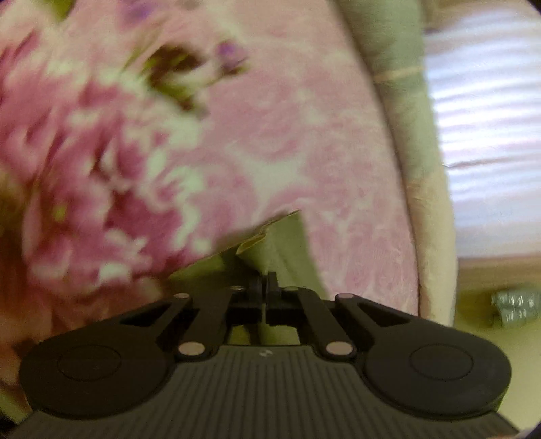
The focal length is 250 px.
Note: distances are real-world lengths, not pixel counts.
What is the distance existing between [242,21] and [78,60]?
0.18m

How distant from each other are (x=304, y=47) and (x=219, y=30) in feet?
0.55

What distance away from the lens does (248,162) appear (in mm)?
196

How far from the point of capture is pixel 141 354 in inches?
2.13

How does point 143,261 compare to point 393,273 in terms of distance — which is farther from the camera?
point 393,273

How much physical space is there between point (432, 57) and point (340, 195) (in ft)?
4.84

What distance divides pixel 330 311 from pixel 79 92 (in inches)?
6.43

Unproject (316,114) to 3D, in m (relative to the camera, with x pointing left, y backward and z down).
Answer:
(-0.065, -0.293, -0.126)

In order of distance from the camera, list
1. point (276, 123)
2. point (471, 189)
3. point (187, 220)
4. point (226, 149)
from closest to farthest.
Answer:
point (187, 220)
point (226, 149)
point (276, 123)
point (471, 189)

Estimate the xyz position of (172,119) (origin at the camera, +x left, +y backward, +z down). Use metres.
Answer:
(0.059, -0.148, -0.062)

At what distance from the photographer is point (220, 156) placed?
176mm

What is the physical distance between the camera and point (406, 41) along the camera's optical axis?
18.07 inches

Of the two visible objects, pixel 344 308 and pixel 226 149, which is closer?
pixel 344 308

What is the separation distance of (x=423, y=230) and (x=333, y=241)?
46.0 centimetres

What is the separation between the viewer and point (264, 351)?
6.1 centimetres

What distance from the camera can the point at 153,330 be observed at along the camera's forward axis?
0.218ft

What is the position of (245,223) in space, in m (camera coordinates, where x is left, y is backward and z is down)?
(0.014, -0.187, 0.005)

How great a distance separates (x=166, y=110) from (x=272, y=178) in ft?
0.35

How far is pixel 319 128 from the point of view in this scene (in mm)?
293

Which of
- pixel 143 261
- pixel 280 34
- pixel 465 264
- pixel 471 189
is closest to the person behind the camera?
pixel 143 261

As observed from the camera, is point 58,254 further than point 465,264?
No

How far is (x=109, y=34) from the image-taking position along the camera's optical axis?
11.0 cm

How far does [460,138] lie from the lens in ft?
3.90
